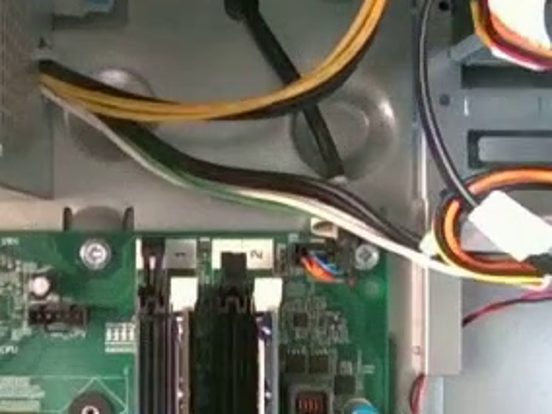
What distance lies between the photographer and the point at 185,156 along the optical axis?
201mm

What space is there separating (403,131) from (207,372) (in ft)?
0.29

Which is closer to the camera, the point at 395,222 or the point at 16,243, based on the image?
the point at 16,243

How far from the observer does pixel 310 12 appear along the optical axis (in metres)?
0.23

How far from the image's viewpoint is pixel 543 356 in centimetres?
23.5

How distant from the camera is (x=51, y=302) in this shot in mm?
199

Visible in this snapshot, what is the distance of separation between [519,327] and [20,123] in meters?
0.15

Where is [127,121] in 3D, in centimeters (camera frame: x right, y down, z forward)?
(-3.8, -2.2, 19.6)

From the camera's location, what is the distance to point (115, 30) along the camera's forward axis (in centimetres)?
21.7

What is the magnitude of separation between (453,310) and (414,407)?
29 mm

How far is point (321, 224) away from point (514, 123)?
0.201 ft

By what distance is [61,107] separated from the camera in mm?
213

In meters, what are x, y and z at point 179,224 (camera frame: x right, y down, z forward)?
(-0.027, 0.005, 0.215)

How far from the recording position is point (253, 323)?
0.19 m

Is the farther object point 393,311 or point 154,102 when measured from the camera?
point 393,311

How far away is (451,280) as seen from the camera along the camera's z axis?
0.22m
